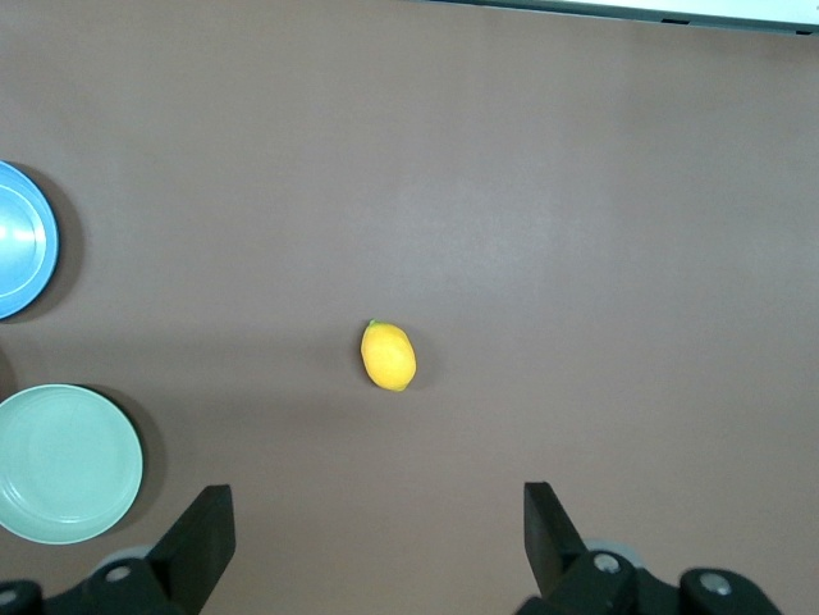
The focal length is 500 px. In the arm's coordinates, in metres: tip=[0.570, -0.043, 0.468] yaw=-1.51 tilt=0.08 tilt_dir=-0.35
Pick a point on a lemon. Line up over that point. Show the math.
Lemon: at (387, 355)
Where the gripper would land: (389, 344)
Offset right in the image ~ -0.003 m
Offset up in the image ~ -0.012 m
Image right, in the arm's axes = (cos(yaw), sin(yaw)) = (cos(-1.51), sin(-1.51)) = (0.061, -0.998)
Image up, in the arm's axes = (-sin(yaw), cos(yaw)) = (0.998, 0.061)
Move = offset right * image right + offset up * image up = -0.003 * (0.061, -0.998) + (-0.012) * (0.998, 0.061) = (-0.012, 0.002) m
Target = tip + move = (0.570, -0.043) + (-0.012, 0.002) = (0.558, -0.041) m
Distance to move = sqrt((-0.012)**2 + 0.002**2) = 0.012 m
Lined up before the move (within 0.02 m)? 0.012 < 0.02, so yes
